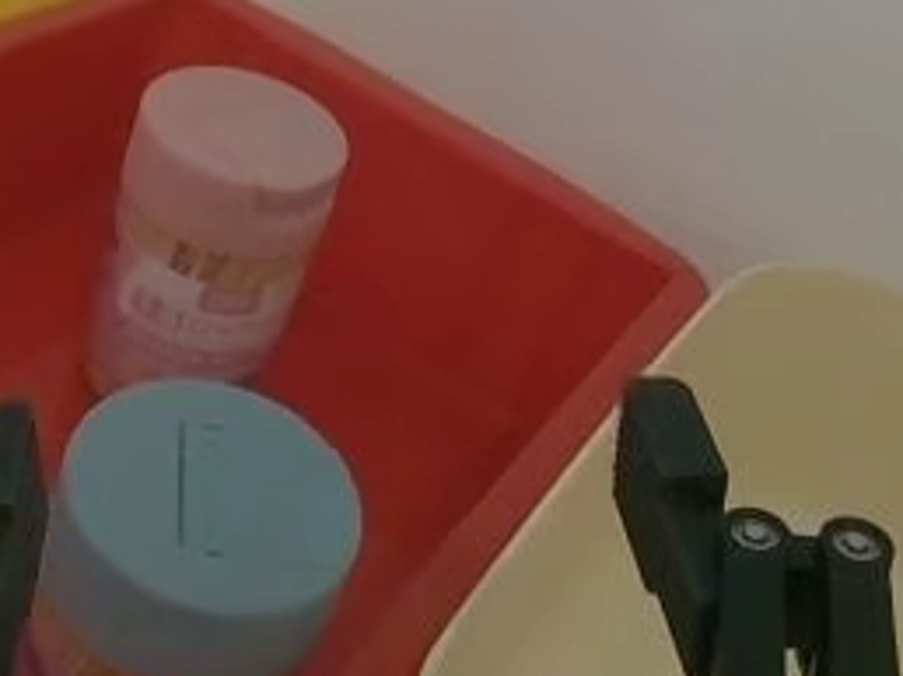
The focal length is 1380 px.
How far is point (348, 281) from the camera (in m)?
0.391
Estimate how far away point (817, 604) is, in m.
0.147
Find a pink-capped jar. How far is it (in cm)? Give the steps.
Pixel: (232, 166)
Endpoints: (115, 213), (306, 270)
Apparent size = sqrt((306 - 115)^2 + (270 - 213)^2) = 199 px
True size ≈ 4.6 cm
Depth = focal length * true size / apparent size = 1380 * 4.6 / 199 = 31.9 cm
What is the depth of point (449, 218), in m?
0.368
